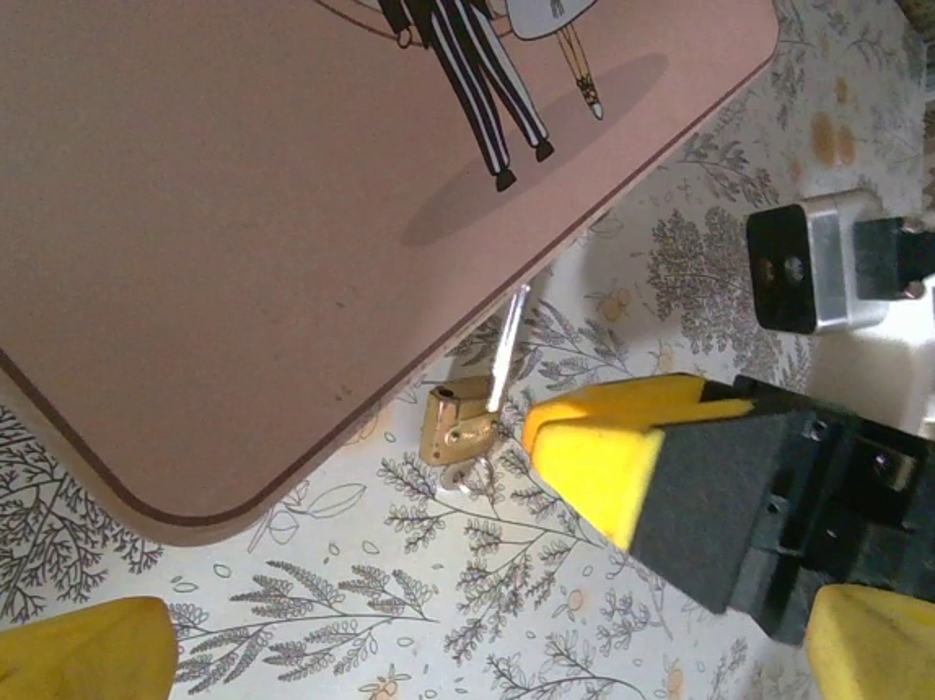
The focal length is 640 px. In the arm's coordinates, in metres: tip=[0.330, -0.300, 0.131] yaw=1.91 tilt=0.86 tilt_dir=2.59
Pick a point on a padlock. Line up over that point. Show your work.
Padlock: at (460, 427)
Going straight down, the gripper lands at: (221, 530)
Error right in the picture: about 0.077 m
Error up in the picture: about 0.028 m
Picture right, in the arm's axes = (cos(yaw), sin(yaw)) = (cos(1.91), sin(1.91)) = (-0.333, 0.943)
Picture up, in the arm's axes = (-sin(yaw), cos(yaw)) = (-0.943, -0.333)
Move = error right * picture right + error up * picture up = 0.077 * (-0.333, 0.943) + 0.028 * (-0.943, -0.333) = (-0.052, 0.063) m
New position = tip + move = (0.330, -0.300) + (-0.052, 0.063) = (0.278, -0.237) m
Distance to move = sqrt((-0.052)^2 + 0.063^2) = 0.082 m
Lined up already (within 0.02 m)? 0.082 >= 0.02, so no
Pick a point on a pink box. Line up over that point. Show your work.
Pink box: at (276, 212)
Going straight down, the gripper lands at: (221, 530)
Error right in the picture: about -0.022 m (measured parallel to the ground, though from here the point appears right of the landing spot)
Error up in the picture: about 0.064 m
Picture right, in the arm's axes = (cos(yaw), sin(yaw)) = (cos(1.91), sin(1.91)) = (-0.333, 0.943)
Picture up, in the arm's axes = (-sin(yaw), cos(yaw)) = (-0.943, -0.333)
Move = error right * picture right + error up * picture up = -0.022 * (-0.333, 0.943) + 0.064 * (-0.943, -0.333) = (-0.053, -0.042) m
New position = tip + move = (0.330, -0.300) + (-0.053, -0.042) = (0.277, -0.342) m
Distance to move = sqrt((-0.053)^2 + (-0.042)^2) = 0.068 m
Lined up already (within 0.02 m)? 0.068 >= 0.02, so no
